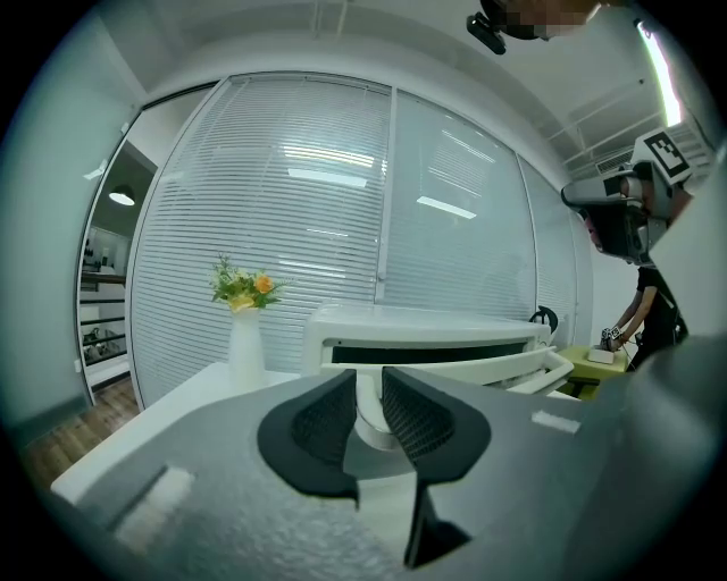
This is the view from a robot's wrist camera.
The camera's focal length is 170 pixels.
How far does the smooth white handle at (369, 421) lie from the point of view of this shot in cm?
Around 9.7 cm.
From the camera, how far is pixel (302, 149) in cm?
I'd estimate 59.9 cm.
In terms of depth, which comes first from the camera: pixel (348, 128) or pixel (516, 250)?
Pixel (348, 128) is the nearer one.
Pixel (475, 194) — depth in cm?
75.6 cm or so.
Looking at this photo, what's the depth of pixel (298, 272) in cm?
Estimated at 57.5 cm.
How far is pixel (244, 202) from where the picture was taken in cm?
It's roughly 54.2 cm from the lens.
